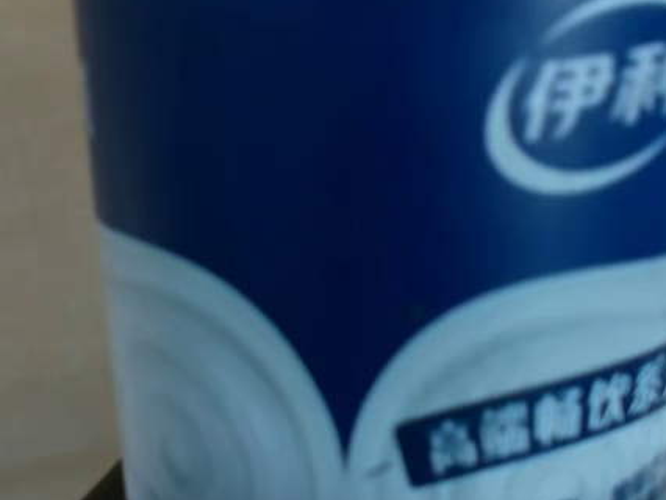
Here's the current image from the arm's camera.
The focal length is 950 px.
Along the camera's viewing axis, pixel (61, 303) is 6.1 in out.
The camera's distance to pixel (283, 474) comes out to 2.6 in.
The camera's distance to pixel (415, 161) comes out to 2.3 in.
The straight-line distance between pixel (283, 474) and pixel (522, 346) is 0.7 in.
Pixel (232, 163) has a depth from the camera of 2.4 in.
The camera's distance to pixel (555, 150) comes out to 2.4 in.
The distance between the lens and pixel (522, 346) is 2.5 in.
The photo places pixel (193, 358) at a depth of 2.7 in.
